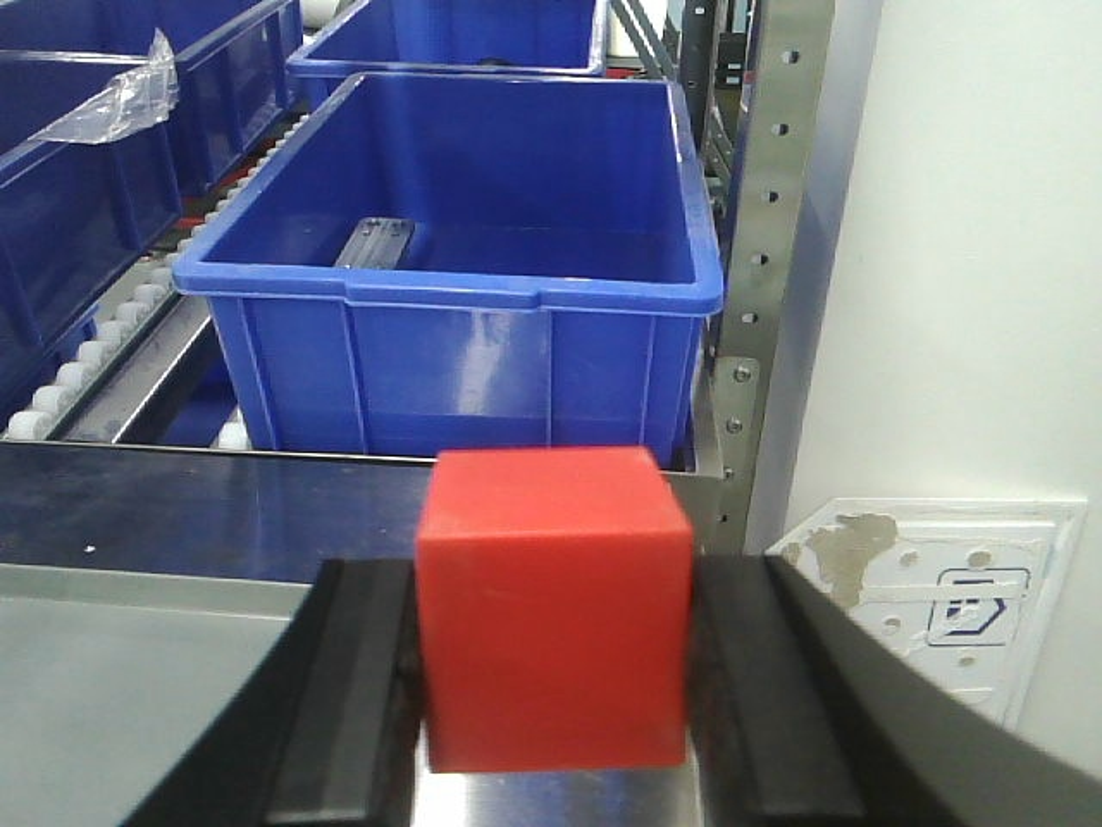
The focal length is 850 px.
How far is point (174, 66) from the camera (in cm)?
91.2
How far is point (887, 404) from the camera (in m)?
0.80
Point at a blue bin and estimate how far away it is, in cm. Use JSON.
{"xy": [457, 293], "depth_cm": 51.9}
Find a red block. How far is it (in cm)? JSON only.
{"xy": [555, 602], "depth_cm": 10.1}
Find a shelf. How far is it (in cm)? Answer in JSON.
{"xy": [760, 259], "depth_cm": 66.7}
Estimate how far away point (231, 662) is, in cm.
42.1
